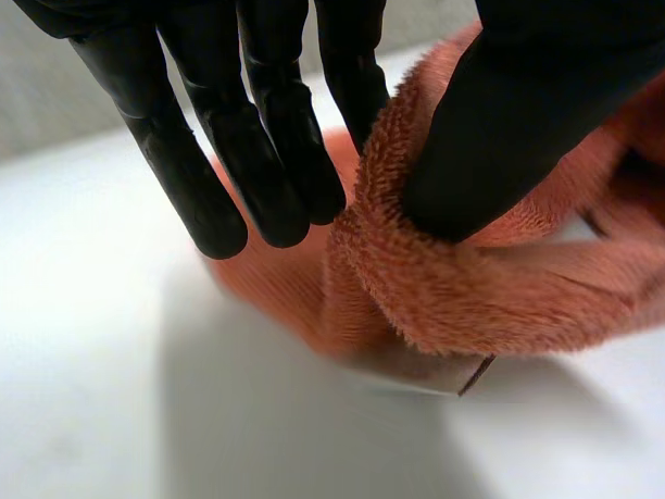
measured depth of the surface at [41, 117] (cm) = 60.2
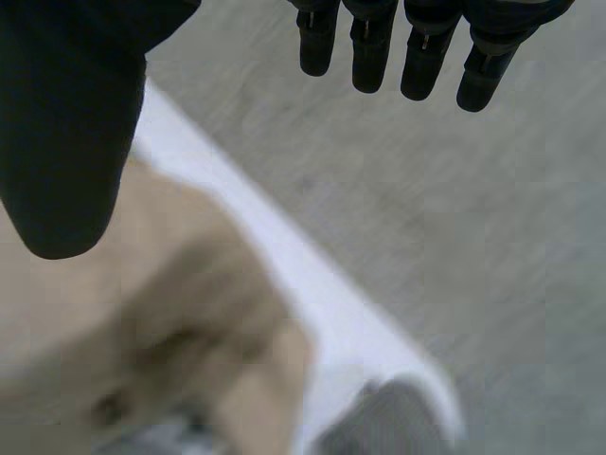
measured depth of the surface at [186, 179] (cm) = 53.2
